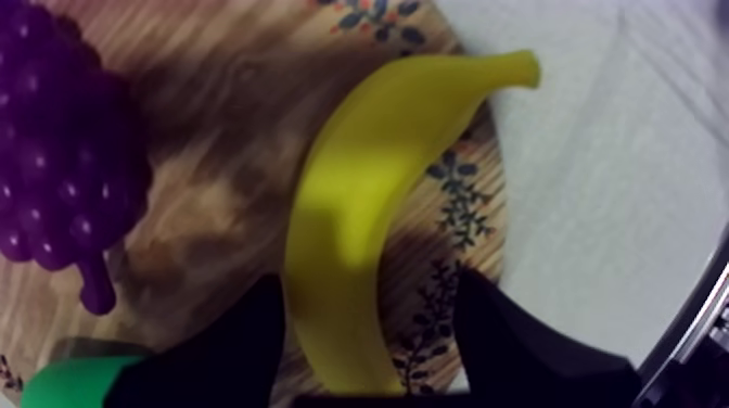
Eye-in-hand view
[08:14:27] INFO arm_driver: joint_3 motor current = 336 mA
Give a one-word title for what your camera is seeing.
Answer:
Fruit
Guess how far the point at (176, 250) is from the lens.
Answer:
17.2 centimeters
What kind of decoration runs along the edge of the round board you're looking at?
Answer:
The board's edge is decorated with dark leafy sprigs, some with small reddish spots.
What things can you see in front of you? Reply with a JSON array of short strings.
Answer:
["yellow banana", "purple grapes", "green object", "round wooden board", "whitish surface", "black gripper fingers"]
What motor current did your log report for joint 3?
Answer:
The log reported a motor current of 336 mA for joint 3.
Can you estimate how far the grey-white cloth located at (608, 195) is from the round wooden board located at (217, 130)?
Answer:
18.8 centimeters
